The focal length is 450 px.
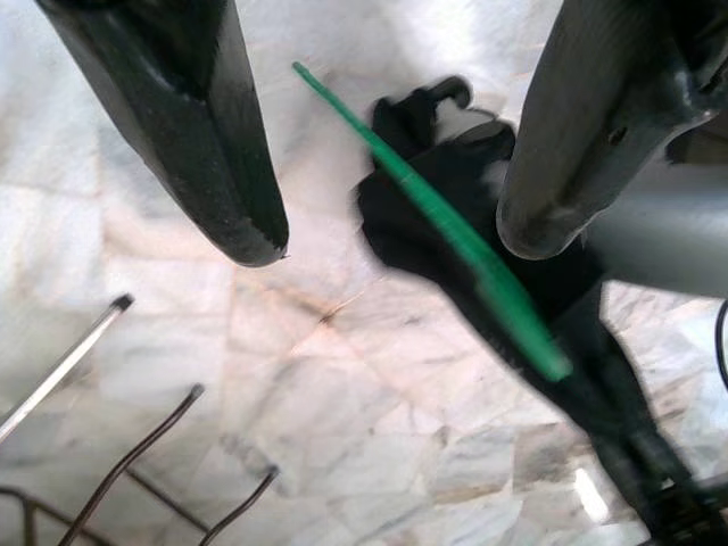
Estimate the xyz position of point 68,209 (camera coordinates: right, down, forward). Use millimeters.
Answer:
(-530, -127, 796)

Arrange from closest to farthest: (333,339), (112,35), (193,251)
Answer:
(112,35) → (193,251) → (333,339)

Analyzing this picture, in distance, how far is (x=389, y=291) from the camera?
3.335 ft

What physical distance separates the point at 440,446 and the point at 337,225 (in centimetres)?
85.1

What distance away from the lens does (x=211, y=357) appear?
1.02 m

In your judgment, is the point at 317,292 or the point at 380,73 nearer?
the point at 380,73

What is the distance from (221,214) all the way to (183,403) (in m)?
1.08

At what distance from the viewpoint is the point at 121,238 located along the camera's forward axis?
0.84 meters

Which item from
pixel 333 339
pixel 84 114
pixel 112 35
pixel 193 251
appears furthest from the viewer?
pixel 333 339

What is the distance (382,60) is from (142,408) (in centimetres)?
93.7

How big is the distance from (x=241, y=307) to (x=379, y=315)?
31.1 cm

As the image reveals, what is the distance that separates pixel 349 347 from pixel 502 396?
528 millimetres

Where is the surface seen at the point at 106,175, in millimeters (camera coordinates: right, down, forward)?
(-449, -183, 774)

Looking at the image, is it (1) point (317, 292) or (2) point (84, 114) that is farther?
(1) point (317, 292)

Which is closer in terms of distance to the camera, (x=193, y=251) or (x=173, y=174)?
(x=173, y=174)

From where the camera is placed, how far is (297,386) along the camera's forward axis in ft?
3.69

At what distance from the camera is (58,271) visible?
0.85 meters

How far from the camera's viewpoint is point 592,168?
2.67 inches

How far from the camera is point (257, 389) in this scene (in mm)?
1107

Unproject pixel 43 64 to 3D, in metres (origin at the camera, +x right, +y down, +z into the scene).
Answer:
(-0.486, -0.328, 0.672)

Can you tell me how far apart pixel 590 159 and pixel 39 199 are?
0.94m

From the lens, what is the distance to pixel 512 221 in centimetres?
10.1

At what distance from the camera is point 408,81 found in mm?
763
